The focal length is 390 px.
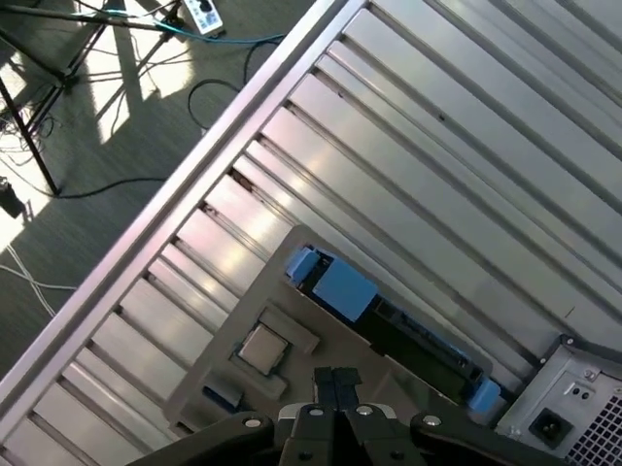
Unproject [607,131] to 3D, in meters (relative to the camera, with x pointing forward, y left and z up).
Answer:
(0.354, -0.278, 0.098)

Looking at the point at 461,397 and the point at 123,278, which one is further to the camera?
the point at 123,278

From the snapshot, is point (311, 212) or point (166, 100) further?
point (166, 100)

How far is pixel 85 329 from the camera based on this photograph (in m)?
0.341

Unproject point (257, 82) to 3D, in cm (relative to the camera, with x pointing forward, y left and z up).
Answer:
(35.0, 4.7, 14.2)

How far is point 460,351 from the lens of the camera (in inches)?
7.73

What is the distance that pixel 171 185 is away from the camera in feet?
1.135

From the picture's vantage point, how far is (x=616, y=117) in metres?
0.354

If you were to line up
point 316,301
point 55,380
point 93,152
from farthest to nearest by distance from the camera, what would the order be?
point 93,152 → point 55,380 → point 316,301

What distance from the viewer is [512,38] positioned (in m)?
0.356

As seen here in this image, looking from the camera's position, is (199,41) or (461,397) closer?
(461,397)

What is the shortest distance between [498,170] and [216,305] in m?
0.284

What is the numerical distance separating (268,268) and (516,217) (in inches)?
9.03

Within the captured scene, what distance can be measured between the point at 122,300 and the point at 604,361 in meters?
0.398

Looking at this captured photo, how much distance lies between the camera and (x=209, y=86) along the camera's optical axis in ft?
3.941

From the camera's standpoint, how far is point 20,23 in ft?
3.891

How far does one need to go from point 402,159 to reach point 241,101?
0.512 feet

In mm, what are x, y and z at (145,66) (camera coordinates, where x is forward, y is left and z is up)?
(1198, 512, 536)

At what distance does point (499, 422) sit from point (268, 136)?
1.071ft

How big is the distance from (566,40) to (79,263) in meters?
1.282

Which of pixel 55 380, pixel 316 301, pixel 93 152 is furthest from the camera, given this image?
pixel 93 152

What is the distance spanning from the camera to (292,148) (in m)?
0.350

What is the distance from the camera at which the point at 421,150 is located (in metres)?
0.352
